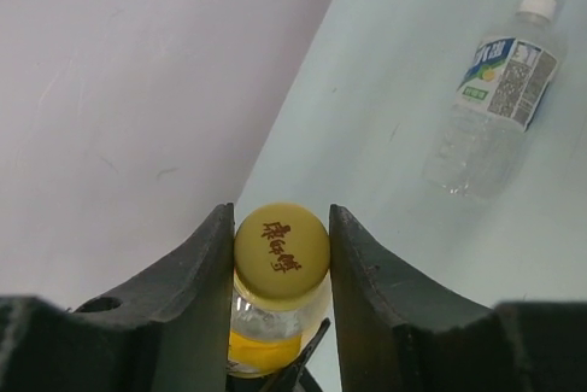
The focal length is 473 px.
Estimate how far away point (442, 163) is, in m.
0.446
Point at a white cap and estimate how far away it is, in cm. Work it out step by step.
Location: (538, 5)
Edges: (522, 0), (554, 9)
Apparent size = √((554 - 522)² + (9 - 0)²) = 33 px
Real size ≈ 2.9 cm
Distance = focal length × real size / apparent size = 473 × 2.9 / 33 = 41.6 cm
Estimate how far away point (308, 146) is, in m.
0.700
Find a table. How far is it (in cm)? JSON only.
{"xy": [572, 256], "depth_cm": 39.5}
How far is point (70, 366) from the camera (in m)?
0.044
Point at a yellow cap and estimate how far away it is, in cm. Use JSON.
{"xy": [280, 247], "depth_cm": 13.6}
